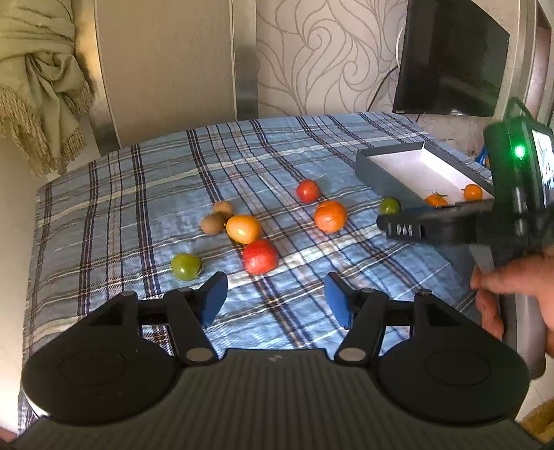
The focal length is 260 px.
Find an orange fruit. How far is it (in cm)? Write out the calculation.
Position in the image: (243, 228)
Edges: (226, 229), (261, 229)
Size in pixels = 261 − 226 = 35 px
Physical size ≈ 3.8 cm
Depth = focal length × physical size ÷ size in pixels = 260 × 3.8 ÷ 35 = 28.2 cm
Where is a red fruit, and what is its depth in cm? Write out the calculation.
Position in the image: (260, 255)
Edges: (244, 263), (276, 250)
Size in pixels = √((276 − 244)² + (263 − 250)²) = 35 px
Physical size ≈ 3.3 cm
Depth = focal length × physical size ÷ size in pixels = 260 × 3.3 ÷ 35 = 24.5 cm
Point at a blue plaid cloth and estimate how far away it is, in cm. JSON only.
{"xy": [114, 221], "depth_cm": 30.8}
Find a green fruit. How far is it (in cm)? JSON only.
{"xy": [185, 264], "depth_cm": 23.4}
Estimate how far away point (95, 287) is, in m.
0.23
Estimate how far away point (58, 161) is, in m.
0.35
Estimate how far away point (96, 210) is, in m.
0.33
